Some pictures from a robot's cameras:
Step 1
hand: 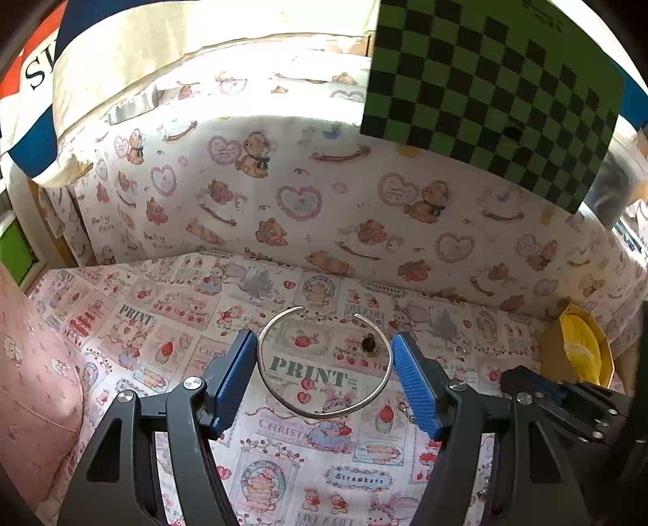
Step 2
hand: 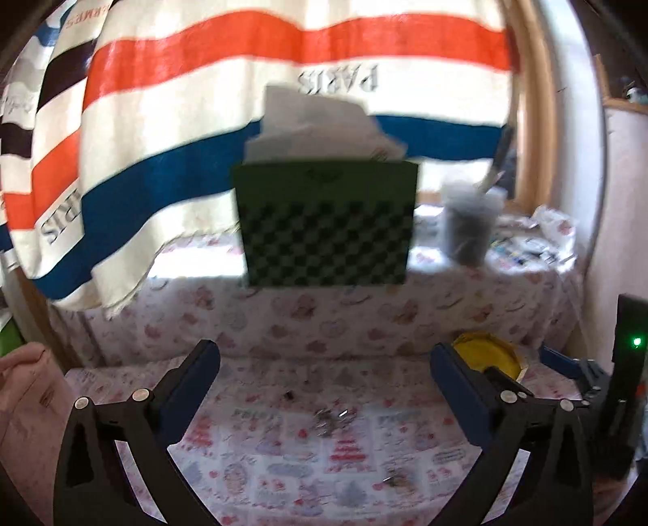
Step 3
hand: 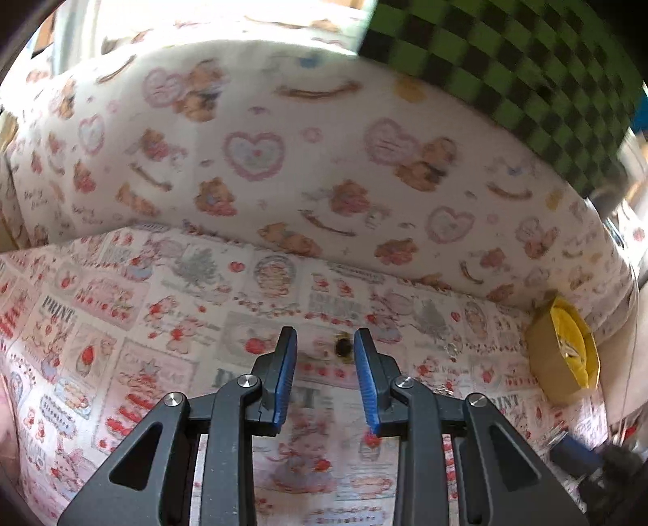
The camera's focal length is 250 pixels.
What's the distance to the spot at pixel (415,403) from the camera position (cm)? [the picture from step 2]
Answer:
27.2
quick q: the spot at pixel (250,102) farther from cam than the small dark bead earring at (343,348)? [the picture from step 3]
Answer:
No
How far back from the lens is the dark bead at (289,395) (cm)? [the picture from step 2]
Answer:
28.9
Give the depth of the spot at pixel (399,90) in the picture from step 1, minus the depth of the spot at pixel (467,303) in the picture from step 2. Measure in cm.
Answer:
-20.8
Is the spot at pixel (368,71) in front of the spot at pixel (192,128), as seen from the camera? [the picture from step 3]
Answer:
Yes
